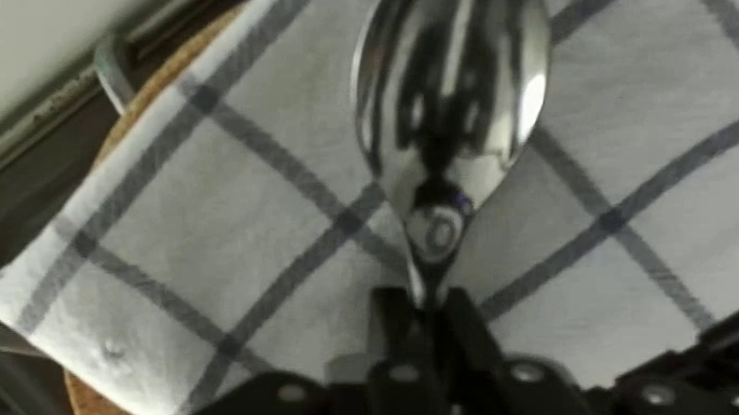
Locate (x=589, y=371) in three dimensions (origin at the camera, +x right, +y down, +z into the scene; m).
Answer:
(0.047, 0.036, 0.178)

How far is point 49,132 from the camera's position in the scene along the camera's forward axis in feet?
0.72

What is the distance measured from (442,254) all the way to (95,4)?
0.12 m

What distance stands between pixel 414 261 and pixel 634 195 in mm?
46

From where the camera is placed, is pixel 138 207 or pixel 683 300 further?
pixel 683 300

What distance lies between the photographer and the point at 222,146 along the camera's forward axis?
0.15 metres

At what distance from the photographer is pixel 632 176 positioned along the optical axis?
165 mm

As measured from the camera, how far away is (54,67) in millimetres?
209

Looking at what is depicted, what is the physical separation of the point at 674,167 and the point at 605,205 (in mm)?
14

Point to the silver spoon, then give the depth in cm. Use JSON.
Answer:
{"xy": [457, 54], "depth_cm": 13.5}

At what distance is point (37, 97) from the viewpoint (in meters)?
0.21

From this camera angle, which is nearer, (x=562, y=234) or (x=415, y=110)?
(x=415, y=110)

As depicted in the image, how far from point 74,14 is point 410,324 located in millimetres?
126

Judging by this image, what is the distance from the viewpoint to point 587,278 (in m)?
0.17

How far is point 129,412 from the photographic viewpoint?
17.8 cm

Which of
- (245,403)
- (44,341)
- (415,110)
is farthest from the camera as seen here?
(44,341)

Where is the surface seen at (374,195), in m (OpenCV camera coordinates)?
(0.001, -0.002, 0.163)

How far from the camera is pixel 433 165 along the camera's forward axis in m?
0.14
